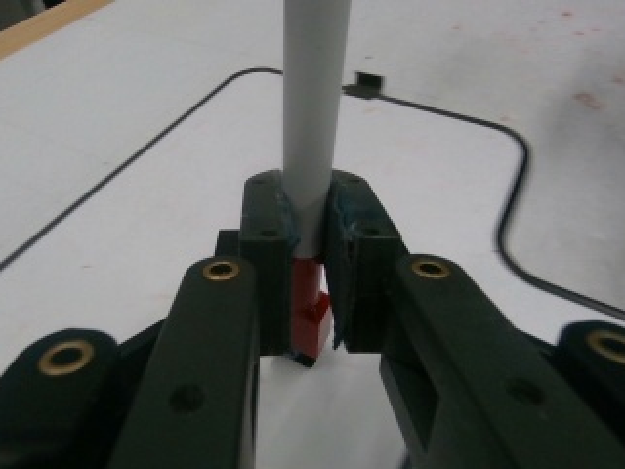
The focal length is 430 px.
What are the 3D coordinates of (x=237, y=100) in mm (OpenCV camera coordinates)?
(-41, -73, 227)

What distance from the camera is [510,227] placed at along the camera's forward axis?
17.0cm

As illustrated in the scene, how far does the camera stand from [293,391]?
0.408 ft

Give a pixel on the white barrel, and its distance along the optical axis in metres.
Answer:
(313, 118), 0.085 metres

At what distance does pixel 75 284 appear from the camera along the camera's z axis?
14.9cm

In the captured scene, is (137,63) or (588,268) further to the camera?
(137,63)

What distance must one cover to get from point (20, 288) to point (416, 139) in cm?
17.7

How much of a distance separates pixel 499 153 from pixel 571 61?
0.354 feet

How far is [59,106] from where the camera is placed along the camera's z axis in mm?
235

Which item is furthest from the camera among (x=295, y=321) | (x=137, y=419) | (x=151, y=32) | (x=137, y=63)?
(x=151, y=32)

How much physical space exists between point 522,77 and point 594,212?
0.342 feet

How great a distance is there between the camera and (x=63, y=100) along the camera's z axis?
23.9cm

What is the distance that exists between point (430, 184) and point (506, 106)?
80mm

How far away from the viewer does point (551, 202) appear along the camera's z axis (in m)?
0.179

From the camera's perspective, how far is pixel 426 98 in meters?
0.231

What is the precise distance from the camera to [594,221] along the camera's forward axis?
6.76 inches

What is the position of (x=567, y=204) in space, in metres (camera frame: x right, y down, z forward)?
(0.102, -0.012, 0.178)

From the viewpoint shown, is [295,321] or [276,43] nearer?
[295,321]
